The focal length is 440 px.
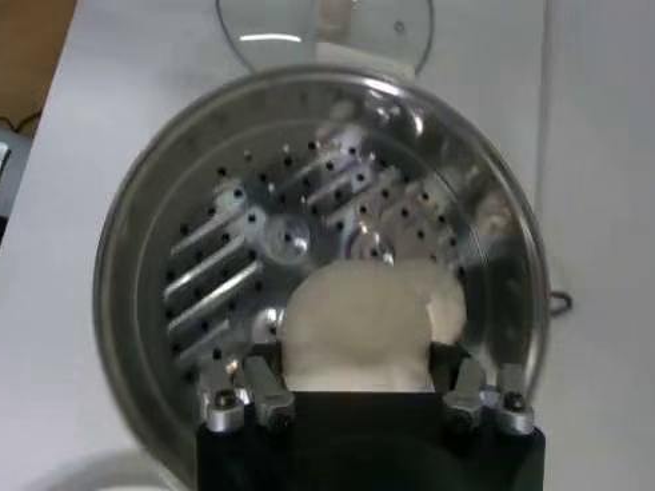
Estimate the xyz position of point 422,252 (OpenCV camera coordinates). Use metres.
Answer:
(0.078, 0.006, 0.363)

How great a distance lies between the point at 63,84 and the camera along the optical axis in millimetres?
496

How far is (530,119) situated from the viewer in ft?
1.932

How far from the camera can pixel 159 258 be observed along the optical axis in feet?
1.078

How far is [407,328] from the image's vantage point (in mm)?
231

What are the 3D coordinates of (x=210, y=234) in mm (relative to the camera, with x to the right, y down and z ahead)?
(-90, -9, 342)

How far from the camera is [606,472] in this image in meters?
0.503

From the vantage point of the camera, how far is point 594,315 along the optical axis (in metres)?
0.542

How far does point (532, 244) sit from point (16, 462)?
493mm

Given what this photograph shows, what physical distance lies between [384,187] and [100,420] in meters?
0.354

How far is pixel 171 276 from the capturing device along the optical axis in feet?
1.085

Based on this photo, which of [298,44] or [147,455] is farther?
[298,44]

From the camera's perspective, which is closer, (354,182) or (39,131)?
(354,182)

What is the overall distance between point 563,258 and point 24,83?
140.0 centimetres

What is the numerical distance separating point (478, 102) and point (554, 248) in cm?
21.4

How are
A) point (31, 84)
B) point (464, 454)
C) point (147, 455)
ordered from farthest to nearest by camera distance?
1. point (31, 84)
2. point (147, 455)
3. point (464, 454)

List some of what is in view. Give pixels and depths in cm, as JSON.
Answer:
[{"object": "baozi", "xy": [348, 326], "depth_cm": 23.1}]

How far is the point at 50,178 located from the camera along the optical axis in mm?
472
